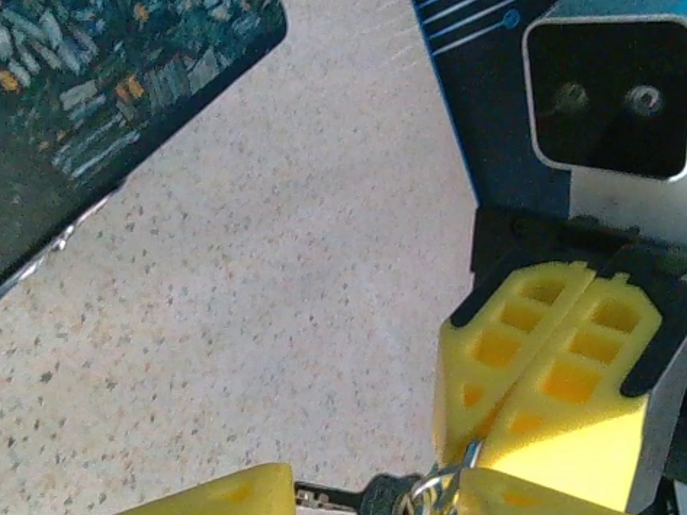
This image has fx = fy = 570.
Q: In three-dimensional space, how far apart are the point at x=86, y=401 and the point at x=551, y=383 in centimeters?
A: 16.0 cm
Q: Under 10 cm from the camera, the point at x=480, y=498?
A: Yep
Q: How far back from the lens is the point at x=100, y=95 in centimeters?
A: 13.4 cm
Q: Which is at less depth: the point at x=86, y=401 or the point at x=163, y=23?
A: The point at x=163, y=23
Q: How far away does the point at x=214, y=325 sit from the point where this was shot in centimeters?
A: 26.1 cm
